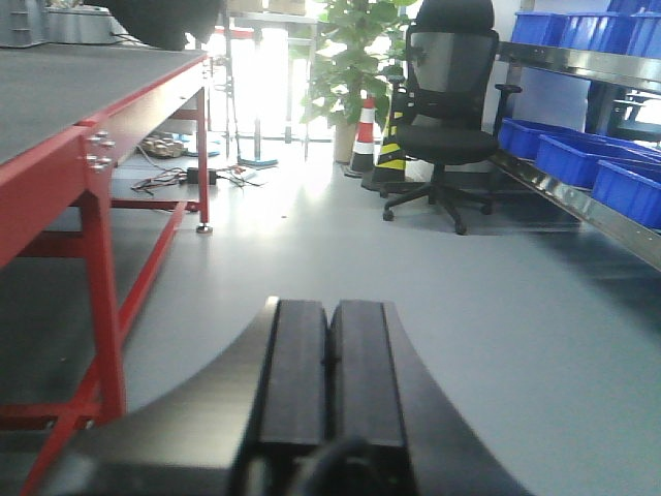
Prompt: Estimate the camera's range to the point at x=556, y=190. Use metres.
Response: approximately 2.228 metres

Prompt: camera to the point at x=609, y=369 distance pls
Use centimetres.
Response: approximately 156.7 centimetres

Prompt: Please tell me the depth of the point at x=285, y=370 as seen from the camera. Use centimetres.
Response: approximately 9.6 centimetres

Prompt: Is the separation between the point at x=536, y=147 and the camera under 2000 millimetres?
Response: nope

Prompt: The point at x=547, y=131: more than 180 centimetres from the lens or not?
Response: yep

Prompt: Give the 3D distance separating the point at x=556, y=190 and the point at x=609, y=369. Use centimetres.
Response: approximately 89.6 centimetres

